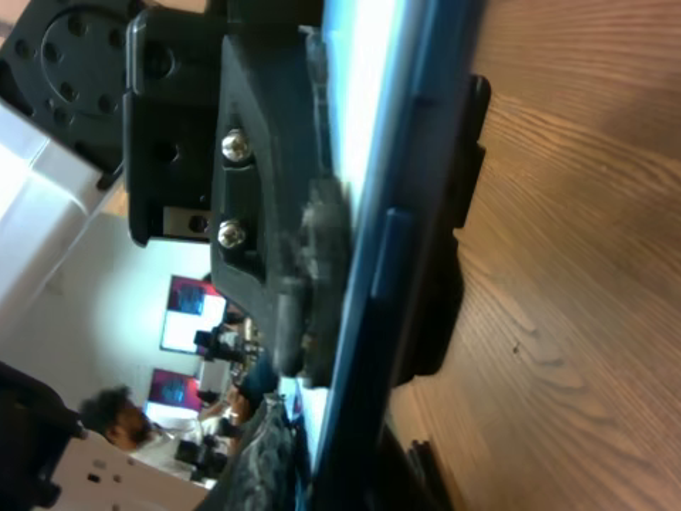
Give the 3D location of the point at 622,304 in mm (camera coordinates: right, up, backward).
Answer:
(196, -34, -320)

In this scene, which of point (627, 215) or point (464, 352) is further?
point (464, 352)

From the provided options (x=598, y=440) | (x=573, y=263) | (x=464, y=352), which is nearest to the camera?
(x=598, y=440)

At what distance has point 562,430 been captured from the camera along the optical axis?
0.346 m

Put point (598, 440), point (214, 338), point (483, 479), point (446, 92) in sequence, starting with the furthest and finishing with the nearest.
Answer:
1. point (214, 338)
2. point (483, 479)
3. point (598, 440)
4. point (446, 92)

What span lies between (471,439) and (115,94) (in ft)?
1.398

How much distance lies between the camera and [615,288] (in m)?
0.328

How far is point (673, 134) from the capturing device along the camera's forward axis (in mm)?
308

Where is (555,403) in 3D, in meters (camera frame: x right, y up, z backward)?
(0.168, -0.116, -0.359)

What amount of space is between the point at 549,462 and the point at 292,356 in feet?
1.174

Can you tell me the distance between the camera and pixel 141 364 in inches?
151.27

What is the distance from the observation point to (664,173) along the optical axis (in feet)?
1.011

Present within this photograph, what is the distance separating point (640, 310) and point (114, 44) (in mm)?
336

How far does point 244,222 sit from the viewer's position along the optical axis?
0.105 metres

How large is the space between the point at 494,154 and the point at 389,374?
1.681 feet

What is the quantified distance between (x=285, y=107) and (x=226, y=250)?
1.46 inches

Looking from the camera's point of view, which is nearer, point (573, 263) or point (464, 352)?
point (573, 263)

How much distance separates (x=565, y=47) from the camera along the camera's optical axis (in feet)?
1.449

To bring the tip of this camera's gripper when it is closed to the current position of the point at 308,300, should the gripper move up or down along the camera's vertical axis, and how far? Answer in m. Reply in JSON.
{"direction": "up", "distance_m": 0.028}

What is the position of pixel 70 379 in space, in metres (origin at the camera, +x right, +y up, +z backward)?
(-2.356, -1.081, -3.964)

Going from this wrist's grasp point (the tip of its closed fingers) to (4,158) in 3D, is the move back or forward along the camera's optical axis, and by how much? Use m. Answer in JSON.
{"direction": "forward", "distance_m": 0.116}

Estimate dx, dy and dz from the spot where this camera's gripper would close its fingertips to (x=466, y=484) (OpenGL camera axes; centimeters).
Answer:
(12.3, -18.9, -35.4)

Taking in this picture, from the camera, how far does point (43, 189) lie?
0.217m

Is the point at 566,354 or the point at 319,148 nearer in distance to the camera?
the point at 319,148

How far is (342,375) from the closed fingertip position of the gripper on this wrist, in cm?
3.7

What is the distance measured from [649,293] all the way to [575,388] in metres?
0.090

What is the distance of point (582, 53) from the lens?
41.4 cm
